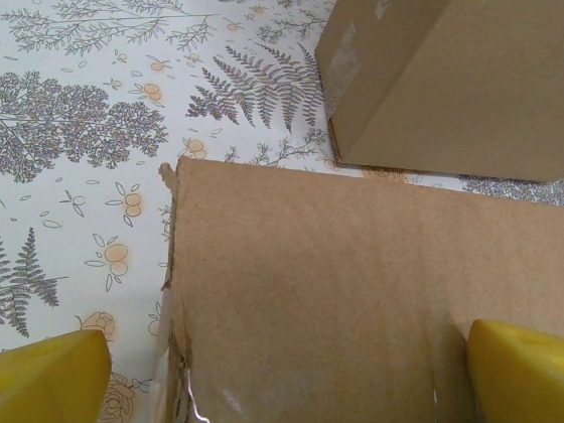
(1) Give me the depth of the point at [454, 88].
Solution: About 24.6 cm.
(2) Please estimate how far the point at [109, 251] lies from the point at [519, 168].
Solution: About 33.7 cm.
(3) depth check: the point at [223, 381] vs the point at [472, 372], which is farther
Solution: The point at [472, 372].
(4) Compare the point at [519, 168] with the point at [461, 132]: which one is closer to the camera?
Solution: The point at [461, 132].
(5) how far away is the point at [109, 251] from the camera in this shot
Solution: About 23.3 cm.
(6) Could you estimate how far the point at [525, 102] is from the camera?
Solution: About 26.5 cm.
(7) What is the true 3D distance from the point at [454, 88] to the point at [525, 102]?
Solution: About 6.0 cm.
